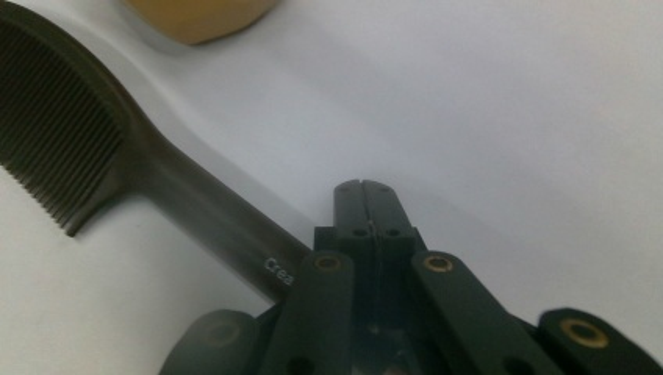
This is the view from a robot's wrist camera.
Estimate depth: the handle at x=211, y=219. Answer in metres. No need to be exact. Just the number. 0.09
Which lies at the greater depth: the spot at x=83, y=50 or the spot at x=393, y=102? spot at x=393, y=102
The spot at x=39, y=164: less than 0.16 metres from camera? Write 1 for yes and 0 for no. 1
Find the depth of the spot at x=480, y=196. Answer in metres. No need to be exact. Just the number. 0.12
What's the distance to the spot at x=538, y=300 from the camera position in metres? No need to be exact. Just the number. 0.11
How far from the handle at x=211, y=219 is the spot at x=601, y=296 in metres? No need to be exact. Just the number. 0.12
